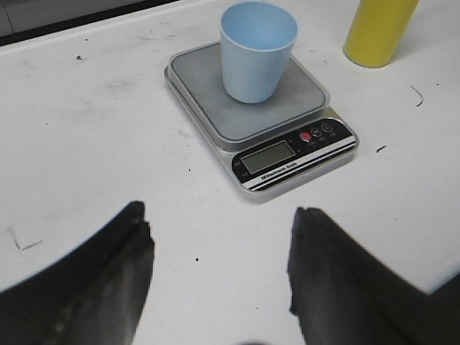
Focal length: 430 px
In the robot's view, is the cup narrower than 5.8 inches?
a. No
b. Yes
b

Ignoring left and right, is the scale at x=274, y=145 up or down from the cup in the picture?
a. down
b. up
a

